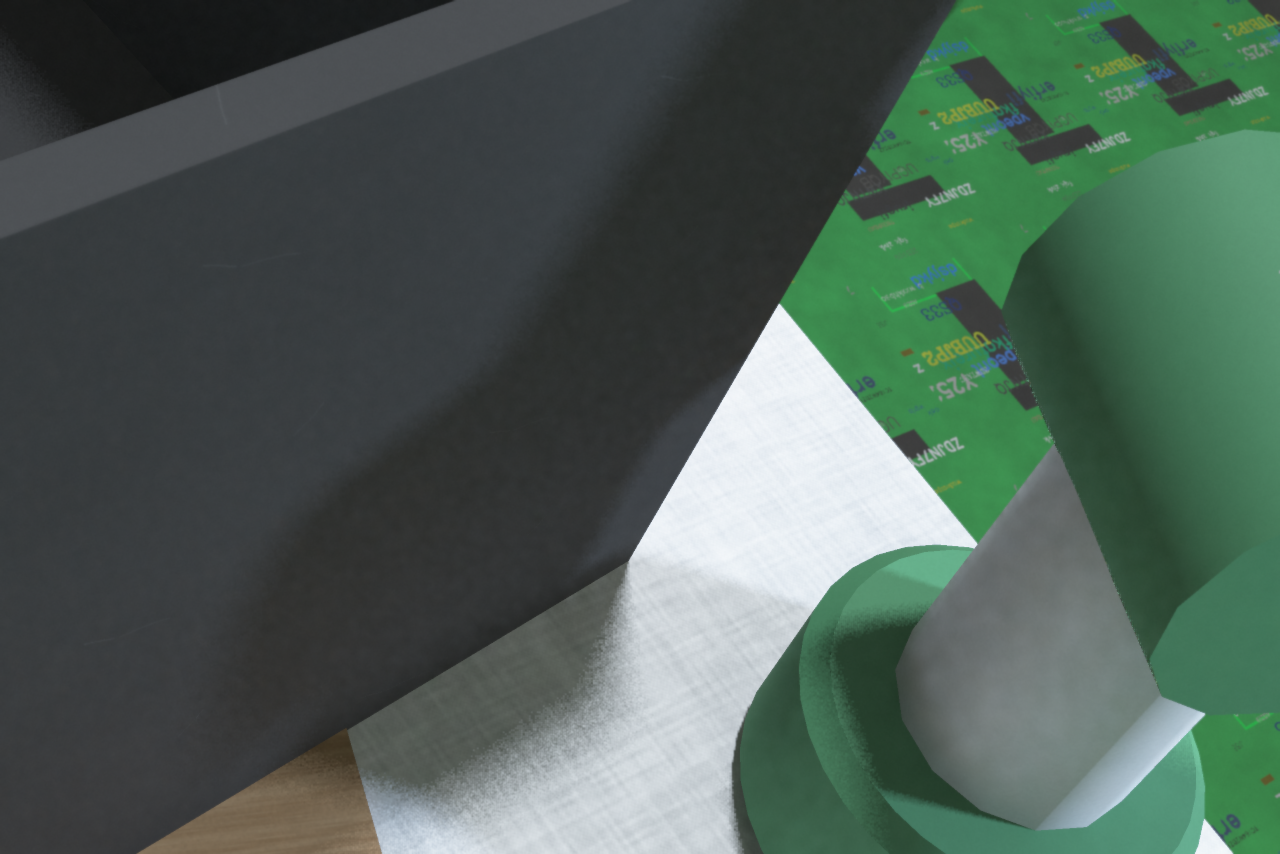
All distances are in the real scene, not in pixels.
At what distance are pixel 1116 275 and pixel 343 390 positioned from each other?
115mm

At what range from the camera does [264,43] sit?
447mm

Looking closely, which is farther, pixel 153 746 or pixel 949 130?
pixel 949 130

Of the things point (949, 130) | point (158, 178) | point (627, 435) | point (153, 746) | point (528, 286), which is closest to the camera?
point (158, 178)

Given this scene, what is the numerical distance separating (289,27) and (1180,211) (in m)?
0.181

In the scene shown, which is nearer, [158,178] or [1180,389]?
[158,178]

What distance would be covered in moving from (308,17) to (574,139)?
0.163 metres

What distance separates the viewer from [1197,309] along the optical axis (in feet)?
1.079

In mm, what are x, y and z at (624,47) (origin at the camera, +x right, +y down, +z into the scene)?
(-2, -44, 277)

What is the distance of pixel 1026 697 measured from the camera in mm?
371

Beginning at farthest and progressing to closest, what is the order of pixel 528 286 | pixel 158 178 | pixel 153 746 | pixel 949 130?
pixel 949 130 → pixel 153 746 → pixel 528 286 → pixel 158 178

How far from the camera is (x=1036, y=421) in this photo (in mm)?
1874

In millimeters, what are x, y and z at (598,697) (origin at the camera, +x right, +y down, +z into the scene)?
(-7, 48, 422)

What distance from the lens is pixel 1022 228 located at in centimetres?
202.3

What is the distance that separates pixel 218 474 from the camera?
28.6 cm

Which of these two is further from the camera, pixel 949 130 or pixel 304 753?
pixel 949 130

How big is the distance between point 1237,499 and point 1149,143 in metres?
1.912

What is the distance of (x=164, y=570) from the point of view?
296 mm

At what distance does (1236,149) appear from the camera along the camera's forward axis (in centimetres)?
34.1

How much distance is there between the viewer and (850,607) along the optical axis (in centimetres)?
40.8

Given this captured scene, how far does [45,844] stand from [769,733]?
12.8 cm

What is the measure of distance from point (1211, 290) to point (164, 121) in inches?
6.28

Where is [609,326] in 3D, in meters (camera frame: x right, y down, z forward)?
(-0.004, -0.015, 0.343)
